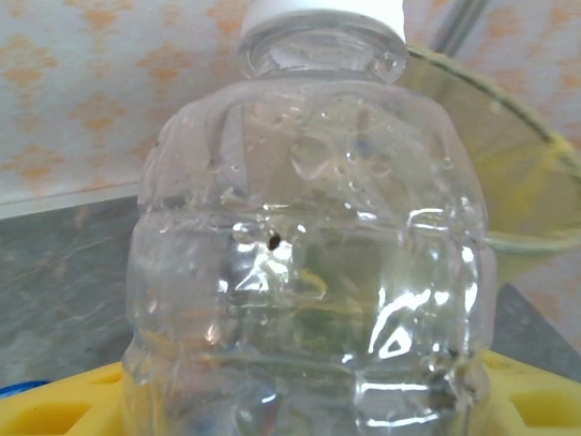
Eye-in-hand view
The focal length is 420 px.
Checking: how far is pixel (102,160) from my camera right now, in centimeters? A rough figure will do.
53 centimeters.

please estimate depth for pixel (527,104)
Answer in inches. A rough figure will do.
26 inches.

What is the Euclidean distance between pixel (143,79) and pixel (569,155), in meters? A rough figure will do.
0.44 meters.

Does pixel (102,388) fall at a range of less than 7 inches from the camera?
Yes.

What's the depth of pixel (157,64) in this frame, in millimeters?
478 millimeters.

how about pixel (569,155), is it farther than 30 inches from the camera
No.

